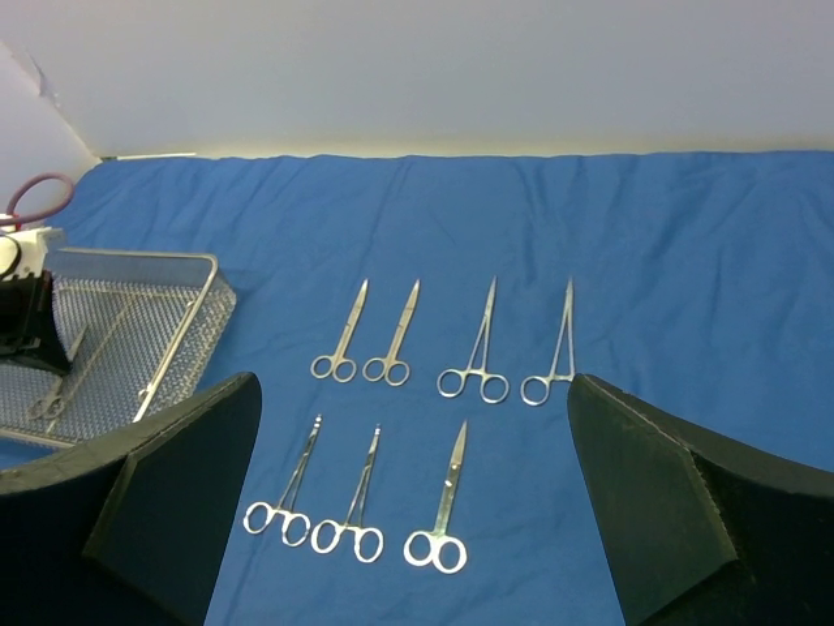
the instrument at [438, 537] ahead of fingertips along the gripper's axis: 5.4 cm
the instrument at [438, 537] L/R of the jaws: Right
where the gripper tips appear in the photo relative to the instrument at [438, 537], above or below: Above
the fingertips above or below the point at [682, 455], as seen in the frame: Above
